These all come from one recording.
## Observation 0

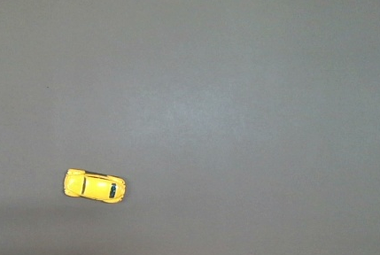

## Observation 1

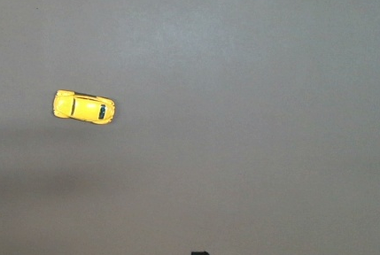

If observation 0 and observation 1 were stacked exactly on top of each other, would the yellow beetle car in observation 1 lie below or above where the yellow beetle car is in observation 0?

above

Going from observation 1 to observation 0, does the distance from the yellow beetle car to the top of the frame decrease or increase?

increase

